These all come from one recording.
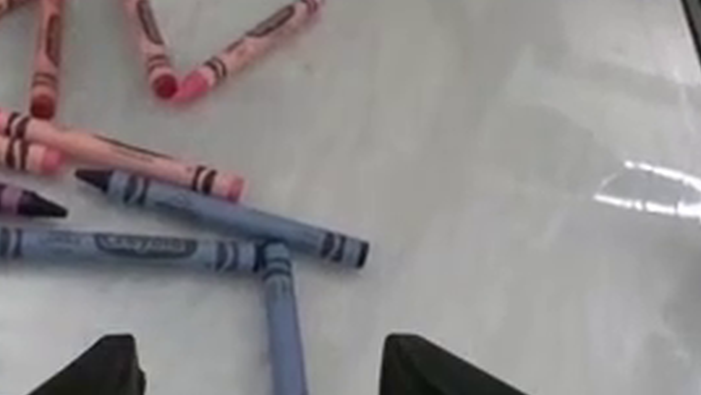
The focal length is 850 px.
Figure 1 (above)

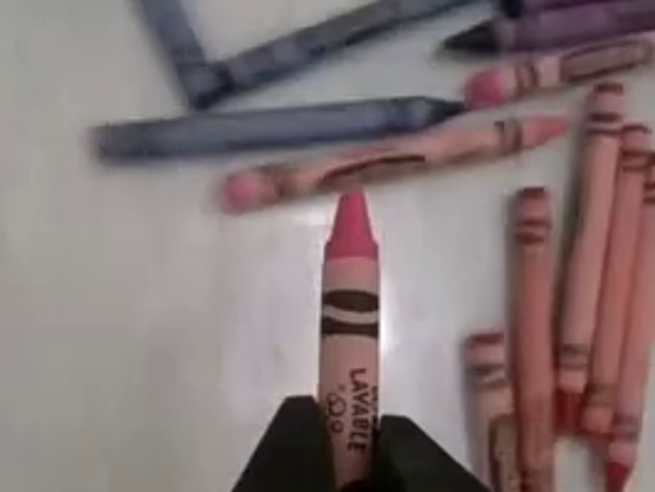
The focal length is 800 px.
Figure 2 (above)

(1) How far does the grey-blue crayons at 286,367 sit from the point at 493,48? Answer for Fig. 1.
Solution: The grey-blue crayons at 286,367 lie at a distance from the point at 493,48 of about 0.197 metres.
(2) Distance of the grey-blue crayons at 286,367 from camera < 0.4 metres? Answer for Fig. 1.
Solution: Yep.
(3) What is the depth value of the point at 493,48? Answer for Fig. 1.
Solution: The point at 493,48 appears at a camera distance of 0.370 metres.
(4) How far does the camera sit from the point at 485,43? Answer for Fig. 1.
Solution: The z-distance from the camera to the point at 485,43 is 0.372 metres.
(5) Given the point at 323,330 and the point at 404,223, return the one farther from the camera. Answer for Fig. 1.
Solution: Of the point at 323,330 and the point at 404,223, the one farther from the camera is the point at 404,223.
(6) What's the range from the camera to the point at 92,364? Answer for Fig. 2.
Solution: The z-distance from the camera to the point at 92,364 is 0.167 metres.
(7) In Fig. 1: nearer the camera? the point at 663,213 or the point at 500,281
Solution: Of the point at 663,213 and the point at 500,281, the lower depth value goes to the point at 500,281.
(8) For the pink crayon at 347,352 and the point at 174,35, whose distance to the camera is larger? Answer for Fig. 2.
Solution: Of the two, the pink crayon at 347,352 and the point at 174,35, the farther is the point at 174,35.
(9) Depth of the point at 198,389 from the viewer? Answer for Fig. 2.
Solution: As far as I can tell, the point at 198,389 is 0.173 metres from the camera.
